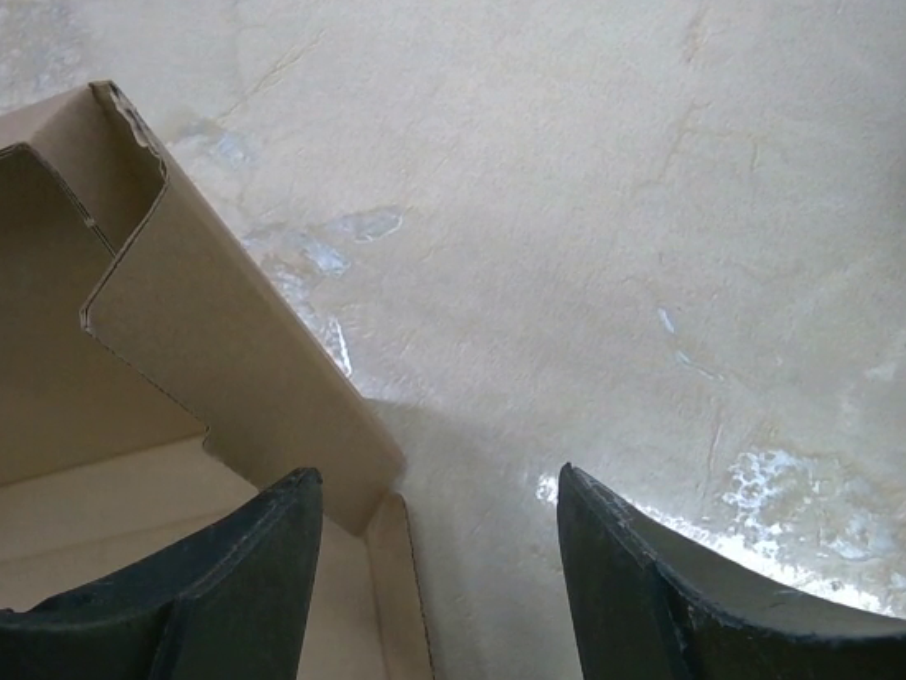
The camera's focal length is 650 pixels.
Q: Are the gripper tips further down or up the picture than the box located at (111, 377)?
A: down
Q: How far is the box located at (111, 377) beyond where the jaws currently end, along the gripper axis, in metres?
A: 0.048
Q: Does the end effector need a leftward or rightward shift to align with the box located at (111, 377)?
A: left
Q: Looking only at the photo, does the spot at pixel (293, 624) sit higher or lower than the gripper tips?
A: lower
